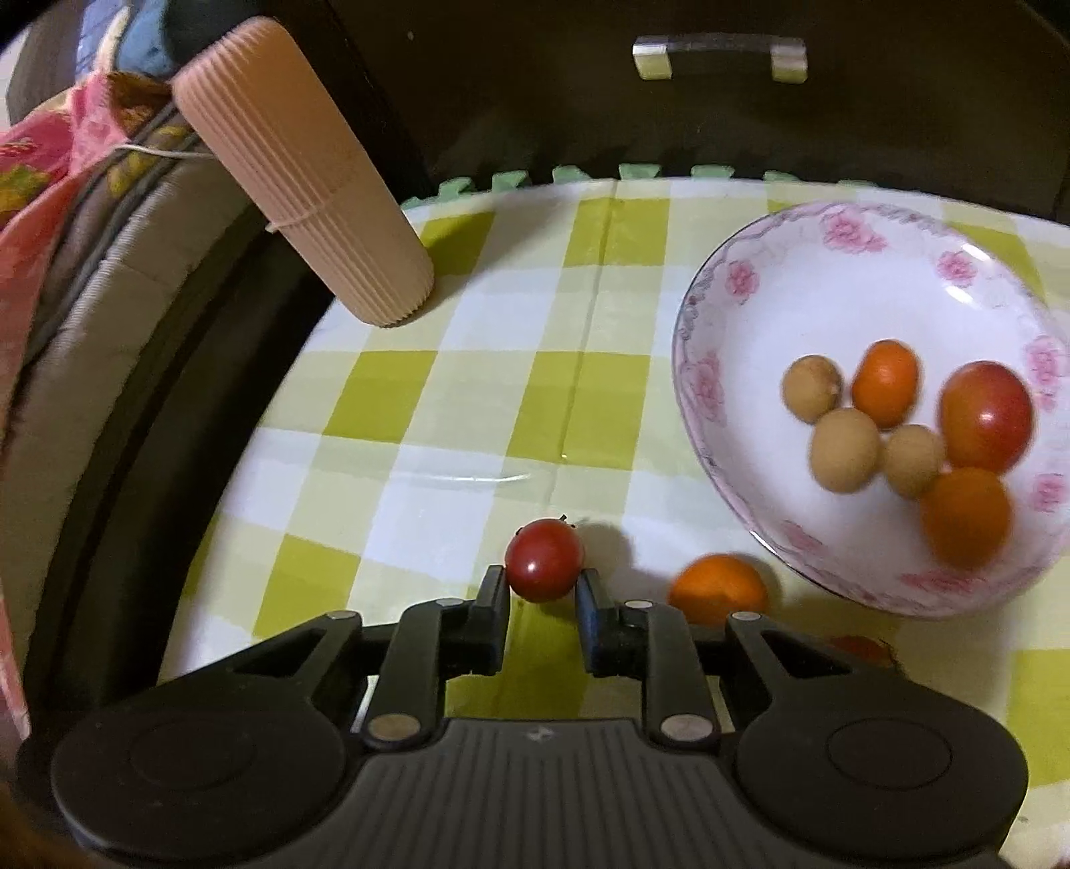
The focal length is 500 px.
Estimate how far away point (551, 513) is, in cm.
19.8
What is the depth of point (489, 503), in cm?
20.7
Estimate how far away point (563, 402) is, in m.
0.22
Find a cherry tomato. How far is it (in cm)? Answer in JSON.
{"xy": [544, 560], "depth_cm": 13.6}
